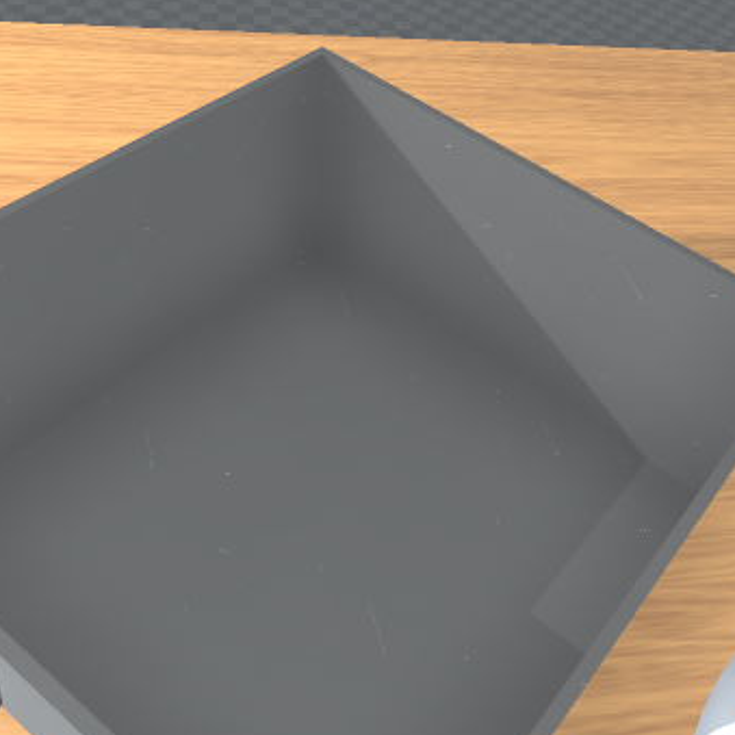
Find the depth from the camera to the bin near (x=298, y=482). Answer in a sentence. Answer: Judging by eye, the bin near (x=298, y=482) is 273 millimeters from the camera.
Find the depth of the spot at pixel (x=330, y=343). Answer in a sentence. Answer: Judging by eye, the spot at pixel (x=330, y=343) is 314 millimeters from the camera.
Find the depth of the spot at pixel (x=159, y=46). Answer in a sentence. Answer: Judging by eye, the spot at pixel (x=159, y=46) is 441 millimeters from the camera.
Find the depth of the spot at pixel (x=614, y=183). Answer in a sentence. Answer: Judging by eye, the spot at pixel (x=614, y=183) is 400 millimeters from the camera.
